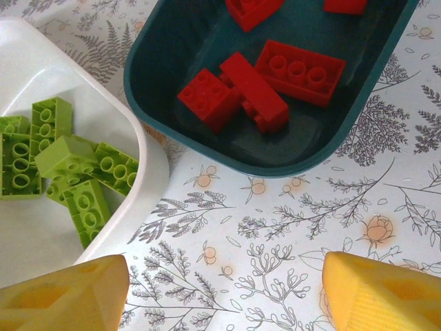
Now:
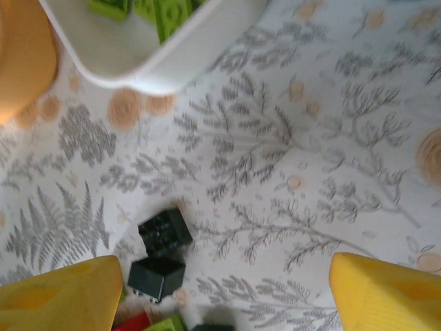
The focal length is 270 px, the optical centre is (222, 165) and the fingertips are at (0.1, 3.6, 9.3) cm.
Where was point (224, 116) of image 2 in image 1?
[151, 286]
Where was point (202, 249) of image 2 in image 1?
out of view
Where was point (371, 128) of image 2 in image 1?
[279, 284]
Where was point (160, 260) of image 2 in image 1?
out of view
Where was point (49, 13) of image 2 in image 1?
out of view
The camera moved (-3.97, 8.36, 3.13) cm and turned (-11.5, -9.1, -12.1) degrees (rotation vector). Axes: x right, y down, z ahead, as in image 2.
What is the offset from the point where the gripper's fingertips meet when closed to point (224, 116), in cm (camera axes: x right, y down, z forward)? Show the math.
Same point in image 1: (151, 286)
Lens distortion: small
With the camera's turn undone = (151, 286) rotated by (11.5, 9.1, 12.1) degrees = (182, 212)
Shift in y = 212 - 116 = 96 px
Pixels from centre = 212 - 165 = 47 px
Depth = (focal length * move down - pixels from centre * move ahead) / shift = (270 * 8.36 - 47 * 3.13) / 96 = (2257.2 - 147.11) / 96 = 2110.09 / 96 = 22.0 cm
Right of the camera = (x - centre x) * depth / focal length = (224 - 222) * 22.0 / 270 = 0.2 cm
Down from the camera = (y - centre y) * depth / focal length = (116 - 165) * 22.0 / 270 = -4.0 cm
From the fingertips = (right, down, depth) - fingertips = (0.2, -4.0, 22.0) - (0.1, 3.6, 9.3) = (0.1, -7.6, 12.7) cm
Between the fingers? no
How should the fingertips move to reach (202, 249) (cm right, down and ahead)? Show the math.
Same point in image 1: out of view, so can't triangulate
Estimated depth: about 21.7 cm
Right of the camera = (x - centre x) * depth / focal length = (202 - 222) * 21.7 / 270 = -1.6 cm
Down from the camera = (y - centre y) * depth / focal length = (249 - 165) * 21.7 / 270 = 6.8 cm
From the fingertips = (right, down, depth) - fingertips = (-1.6, 6.8, 21.7) - (0.1, 3.6, 9.3) = (-1.7, 3.2, 12.4) cm
Between the fingers? no
